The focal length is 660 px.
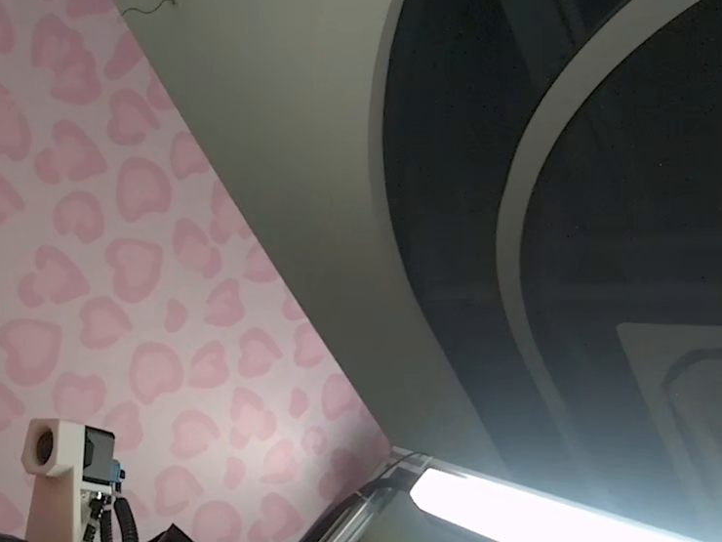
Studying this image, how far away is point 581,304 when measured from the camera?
238.2cm

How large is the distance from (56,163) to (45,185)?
0.085 ft

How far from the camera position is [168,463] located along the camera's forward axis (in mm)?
750

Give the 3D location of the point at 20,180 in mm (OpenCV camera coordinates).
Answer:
(-360, -95, 650)

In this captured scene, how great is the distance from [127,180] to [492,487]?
534 millimetres

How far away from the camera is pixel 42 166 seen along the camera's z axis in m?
0.667

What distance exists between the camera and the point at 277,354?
85.9 cm

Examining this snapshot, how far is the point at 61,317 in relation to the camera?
67.4cm

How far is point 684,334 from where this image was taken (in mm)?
2178

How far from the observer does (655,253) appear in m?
2.303

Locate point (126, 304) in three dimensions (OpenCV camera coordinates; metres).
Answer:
(-0.271, 0.034, 0.726)

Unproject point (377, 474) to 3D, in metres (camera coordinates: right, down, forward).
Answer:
(0.017, 0.267, 0.939)

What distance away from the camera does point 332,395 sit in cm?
91.0

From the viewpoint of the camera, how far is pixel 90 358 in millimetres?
694
